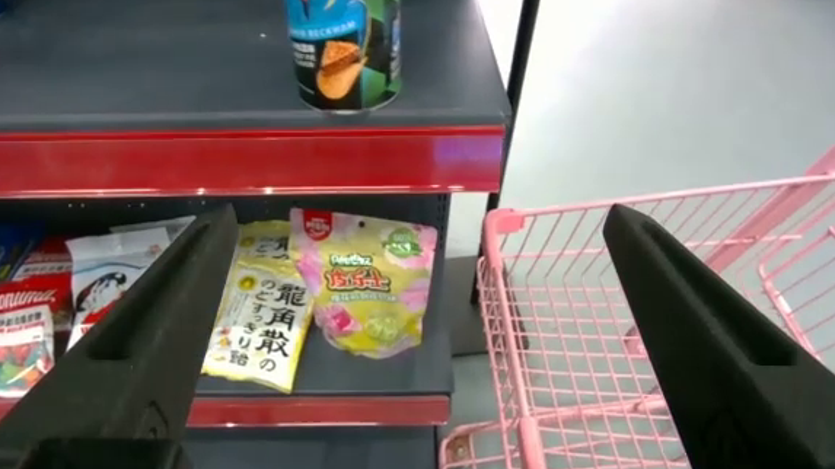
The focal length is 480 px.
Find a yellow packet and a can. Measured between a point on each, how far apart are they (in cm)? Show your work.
Yellow packet: pixel (362, 257), depth ~ 53.7 cm
Can: pixel (343, 6), depth ~ 22.9 cm
Offset in the image plane ~ 13.3 cm
Depth offset = 53.7 - 22.9 = 30.8 cm
Straight-line distance = sqrt(offset in the image plane**2 + depth offset**2) = sqrt(13.3**2 + 30.8**2) = 33.5 cm
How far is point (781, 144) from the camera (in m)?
1.81
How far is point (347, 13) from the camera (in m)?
0.23
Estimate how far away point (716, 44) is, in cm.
217.4
